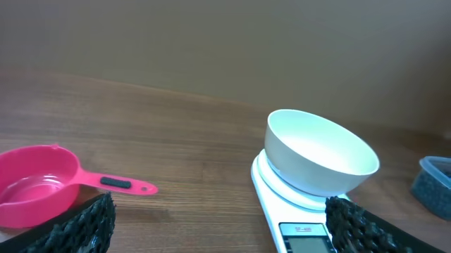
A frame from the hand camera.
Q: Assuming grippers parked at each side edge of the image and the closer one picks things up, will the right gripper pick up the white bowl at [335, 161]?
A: yes
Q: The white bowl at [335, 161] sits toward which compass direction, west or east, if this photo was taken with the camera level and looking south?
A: west
